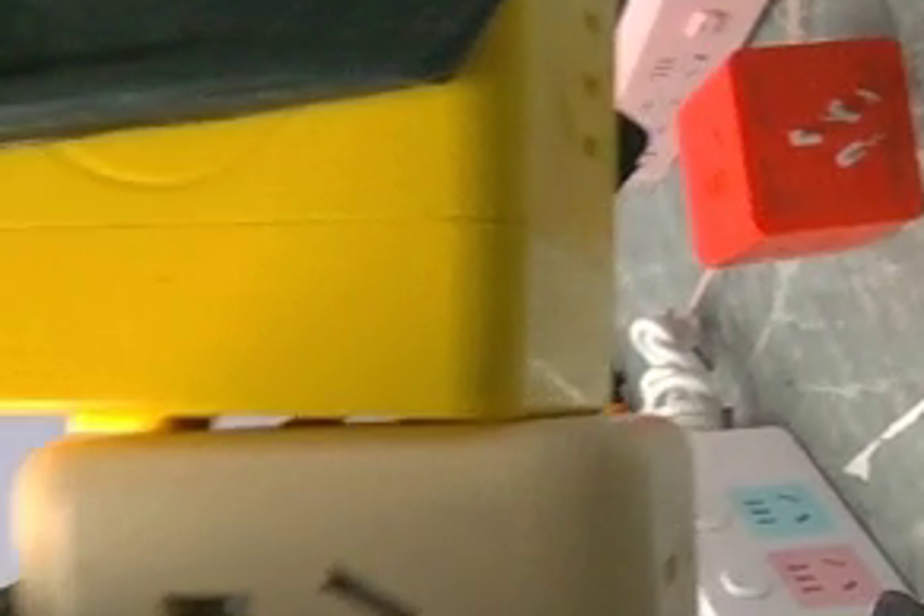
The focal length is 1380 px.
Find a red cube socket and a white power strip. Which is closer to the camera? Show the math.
Red cube socket: pixel (792, 128), depth: about 42.9 cm
White power strip: pixel (792, 573), depth: about 48.8 cm
Depths: 42.9 < 48.8
Closer to the camera: red cube socket
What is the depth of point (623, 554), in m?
0.11
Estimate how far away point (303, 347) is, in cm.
10.9
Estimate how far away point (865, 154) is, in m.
0.43
